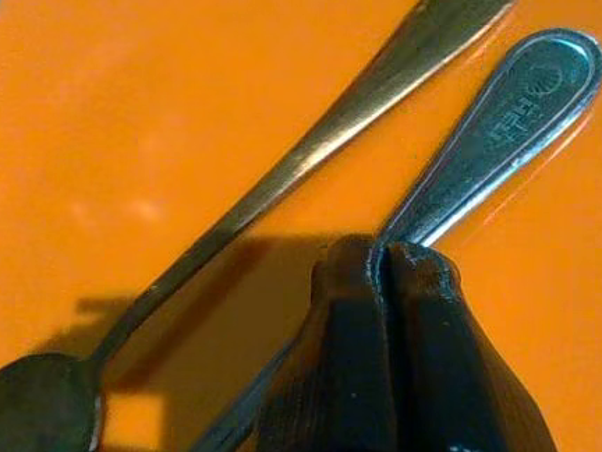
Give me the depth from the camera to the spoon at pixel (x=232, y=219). 0.125 m.
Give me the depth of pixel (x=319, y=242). 0.118 m.
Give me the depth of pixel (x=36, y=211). 0.152 m.
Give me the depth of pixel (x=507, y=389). 0.075 m.
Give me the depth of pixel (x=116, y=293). 0.133 m.
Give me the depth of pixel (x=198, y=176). 0.134 m.
